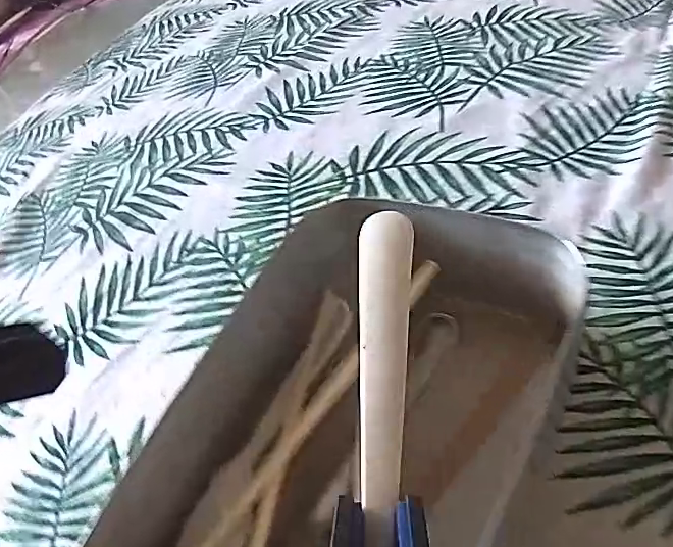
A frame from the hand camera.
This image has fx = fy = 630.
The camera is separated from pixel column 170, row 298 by 13.2 in.
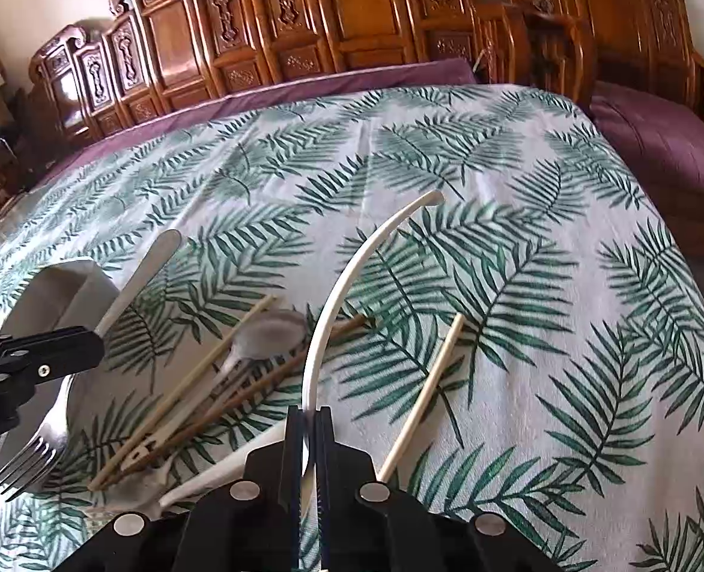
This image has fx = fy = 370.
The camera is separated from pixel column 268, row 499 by 2.9 in.
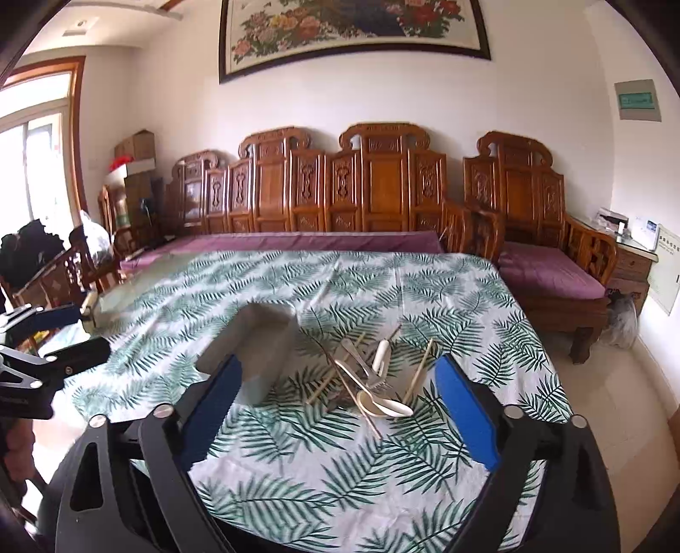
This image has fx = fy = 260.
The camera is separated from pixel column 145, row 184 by 63.2 in.
